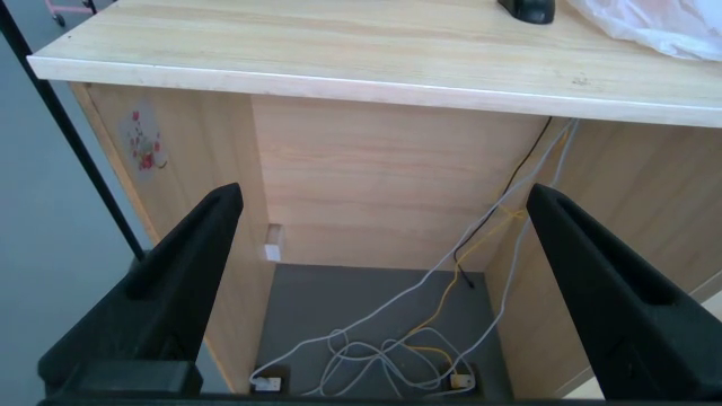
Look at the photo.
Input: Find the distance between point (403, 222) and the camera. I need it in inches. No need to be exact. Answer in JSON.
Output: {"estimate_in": 45}
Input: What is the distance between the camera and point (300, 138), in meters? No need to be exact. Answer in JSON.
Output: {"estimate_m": 0.91}
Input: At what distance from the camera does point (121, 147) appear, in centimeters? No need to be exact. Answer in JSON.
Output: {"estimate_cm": 38}
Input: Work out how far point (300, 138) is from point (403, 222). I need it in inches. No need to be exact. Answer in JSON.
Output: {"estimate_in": 16}
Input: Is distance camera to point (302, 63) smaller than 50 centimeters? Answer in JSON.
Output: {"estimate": true}
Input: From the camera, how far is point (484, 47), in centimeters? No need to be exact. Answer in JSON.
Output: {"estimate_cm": 35}
